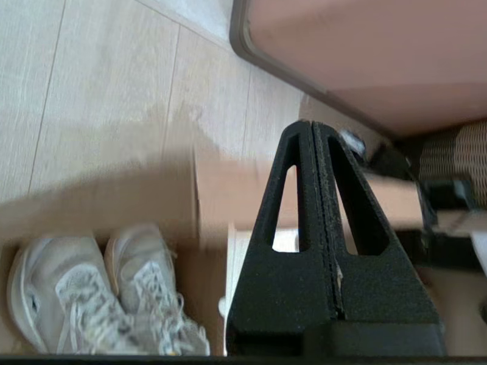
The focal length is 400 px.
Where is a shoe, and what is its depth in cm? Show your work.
Pixel: (139, 257)
Endpoints: (124, 310), (175, 288)
Apparent size = √((175 - 124)² + (310 - 288)²) = 56 px
Real size ≈ 7.5 cm
Distance = focal length · real size / apparent size = 400 · 7.5 / 56 = 53.6 cm
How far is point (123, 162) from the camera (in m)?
0.660
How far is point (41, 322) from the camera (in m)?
0.472
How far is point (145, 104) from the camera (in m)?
0.709
